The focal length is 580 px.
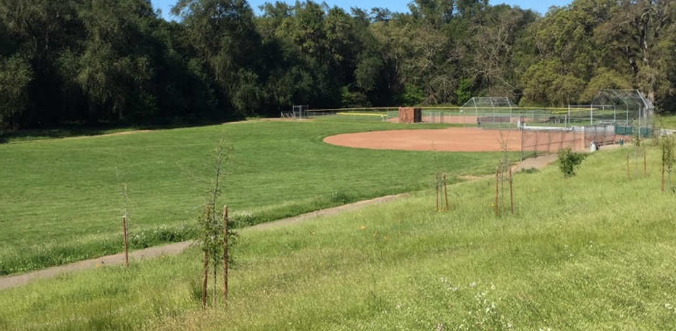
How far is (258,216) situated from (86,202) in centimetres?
874

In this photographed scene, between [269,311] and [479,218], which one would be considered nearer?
[269,311]

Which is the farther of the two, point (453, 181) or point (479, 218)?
point (453, 181)

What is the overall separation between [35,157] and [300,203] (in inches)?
1051

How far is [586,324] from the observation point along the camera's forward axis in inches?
191

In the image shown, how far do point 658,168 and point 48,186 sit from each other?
25.2 meters

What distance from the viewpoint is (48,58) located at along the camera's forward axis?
6385cm

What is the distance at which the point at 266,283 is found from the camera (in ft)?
27.8

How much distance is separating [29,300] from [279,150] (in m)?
33.2

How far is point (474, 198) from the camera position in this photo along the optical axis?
56.1ft

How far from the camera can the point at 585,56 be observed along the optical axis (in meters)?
71.0

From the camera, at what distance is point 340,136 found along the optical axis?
180 ft

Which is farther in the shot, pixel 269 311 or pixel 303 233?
pixel 303 233

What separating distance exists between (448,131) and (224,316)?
5326 centimetres

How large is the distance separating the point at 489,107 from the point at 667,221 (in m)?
58.7

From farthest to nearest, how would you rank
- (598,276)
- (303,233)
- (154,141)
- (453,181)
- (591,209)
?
1. (154,141)
2. (453,181)
3. (303,233)
4. (591,209)
5. (598,276)

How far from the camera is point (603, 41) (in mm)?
66191

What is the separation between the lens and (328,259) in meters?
9.94

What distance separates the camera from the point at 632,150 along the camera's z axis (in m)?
25.9

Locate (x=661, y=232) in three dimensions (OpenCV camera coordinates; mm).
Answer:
(4519, 932, 8261)

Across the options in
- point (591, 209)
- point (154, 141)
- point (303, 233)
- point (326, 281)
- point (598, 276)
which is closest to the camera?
point (598, 276)

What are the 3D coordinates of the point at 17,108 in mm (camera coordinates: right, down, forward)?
(-31818, -5649, 57303)

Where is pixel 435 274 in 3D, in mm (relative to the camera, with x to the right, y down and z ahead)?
(1190, 1326, 7188)
